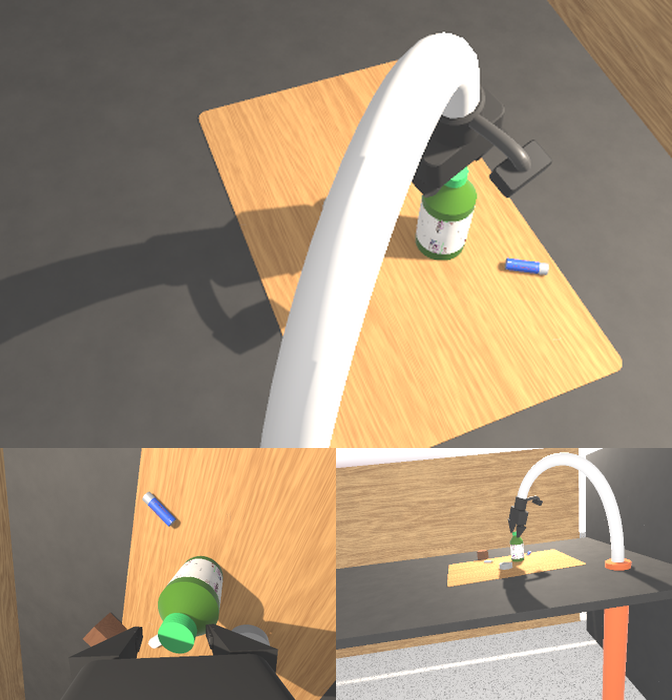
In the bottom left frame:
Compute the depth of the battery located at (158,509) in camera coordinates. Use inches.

9.2 inches

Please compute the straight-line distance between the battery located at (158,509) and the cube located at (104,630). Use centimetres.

21.9 centimetres

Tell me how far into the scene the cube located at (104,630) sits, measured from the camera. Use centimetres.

31.6 centimetres

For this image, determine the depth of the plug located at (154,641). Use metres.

0.323 metres

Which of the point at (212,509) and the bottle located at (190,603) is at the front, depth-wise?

the bottle located at (190,603)

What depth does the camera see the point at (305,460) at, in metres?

0.180 metres

